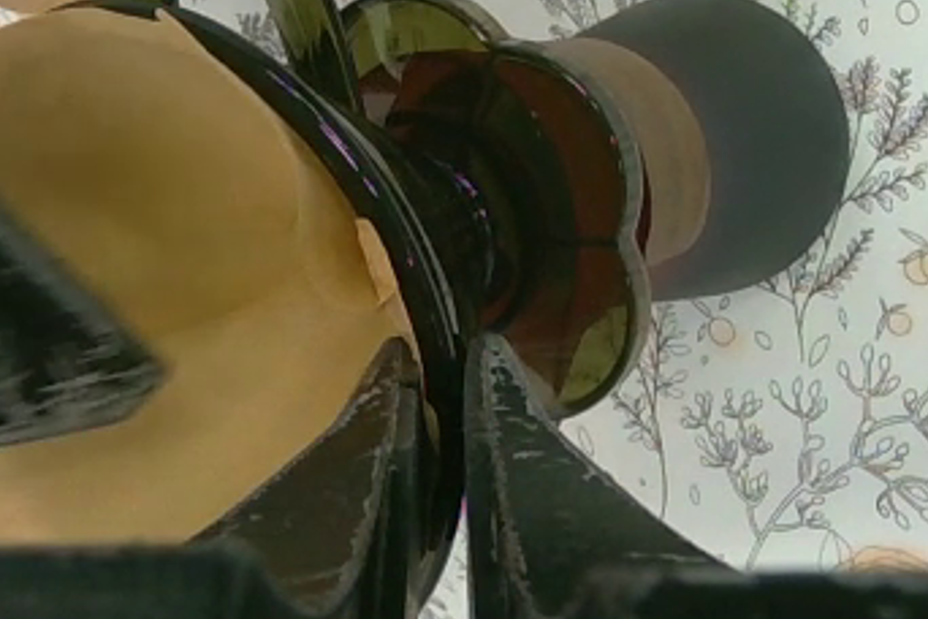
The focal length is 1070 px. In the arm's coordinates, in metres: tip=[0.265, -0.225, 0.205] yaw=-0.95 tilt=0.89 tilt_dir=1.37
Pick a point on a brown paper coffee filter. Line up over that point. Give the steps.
Brown paper coffee filter: pixel (104, 128)
Going straight down, the gripper lands at: (901, 163)
Offset right in the picture ≈ -0.043 m
Offset up in the picture ≈ 0.032 m
Picture right, in the arm's axes = (cos(yaw), sin(yaw)) = (cos(-0.95), sin(-0.95)) = (0.582, -0.813)
Picture up, in the arm's axes = (-sin(yaw), cos(yaw)) = (0.813, 0.582)
Move = offset right · picture right + offset up · picture up = -0.043 · (0.582, -0.813) + 0.032 · (0.813, 0.582) = (0.001, 0.054) m
Goal = tip + move = (0.265, -0.225) + (0.001, 0.054) = (0.266, -0.171) m
Distance to move = √(0.001² + 0.054²) = 0.054 m
Already lined up (within 0.02 m)? 0.054 ≥ 0.02, so no
